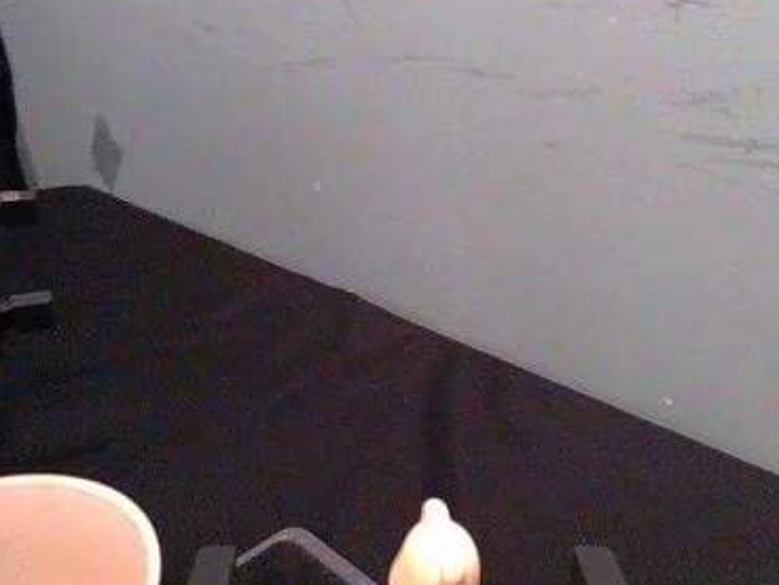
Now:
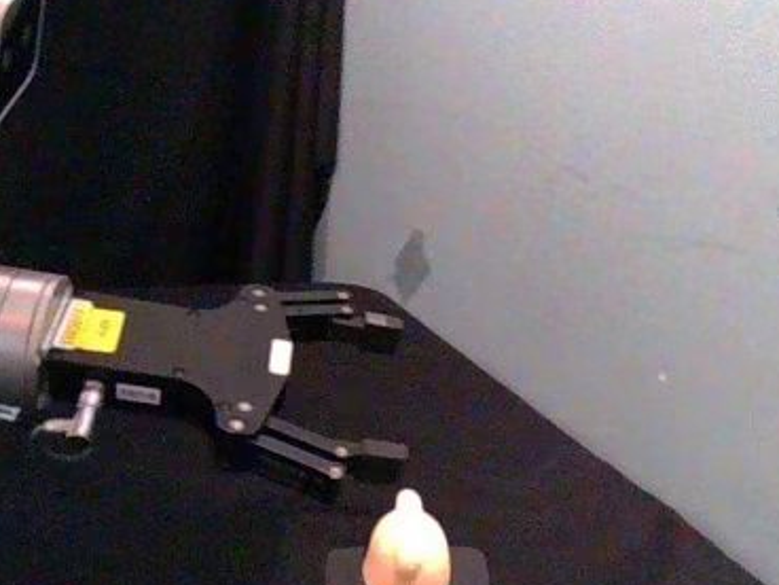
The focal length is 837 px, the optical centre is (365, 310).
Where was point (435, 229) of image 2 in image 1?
[113, 112]
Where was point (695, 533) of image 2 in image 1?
[369, 308]
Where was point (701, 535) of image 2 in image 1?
[374, 308]
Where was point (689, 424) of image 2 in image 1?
[345, 221]
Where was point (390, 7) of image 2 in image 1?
out of view
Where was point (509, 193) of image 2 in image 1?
[160, 59]
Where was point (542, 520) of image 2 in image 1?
[240, 334]
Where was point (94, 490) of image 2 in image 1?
out of view
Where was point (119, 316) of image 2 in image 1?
out of view
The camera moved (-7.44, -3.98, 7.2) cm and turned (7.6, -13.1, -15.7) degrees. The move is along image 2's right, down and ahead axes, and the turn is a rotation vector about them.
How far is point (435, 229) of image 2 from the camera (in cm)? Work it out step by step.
Same point in image 1: (113, 112)
Lens distortion: small
Corrected for the turn = (113, 112) rotated by (-7.6, 13.1, 15.7) degrees = (357, 199)
Parallax in x = 357 - 435 = -78 px
Pixels from centre = 357 - 365 = -8 px
Depth = (focal length · move right - pixels from centre · move ahead) / parallax = (837 · (-7.44) - (-8) · 7.2) / (-78) = (-6227.28 - (-57.6)) / (-78) = -6169.68 / (-78) = 79.1 cm
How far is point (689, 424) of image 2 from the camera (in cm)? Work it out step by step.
Same point in image 1: (345, 221)
Lens distortion: small
Corrected for the turn = (345, 221) rotated by (-7.6, 13.1, 15.7) degrees = (546, 355)
Parallax in x = 546 - 689 = -143 px
Pixels from centre = 546 - 365 = 181 px
Depth = (focal length · move right - pixels from centre · move ahead) / parallax = (837 · (-7.44) - 181 · 7.2) / (-143) = (-6227.28 - 1303.2) / (-143) = -7530.48 / (-143) = 52.7 cm
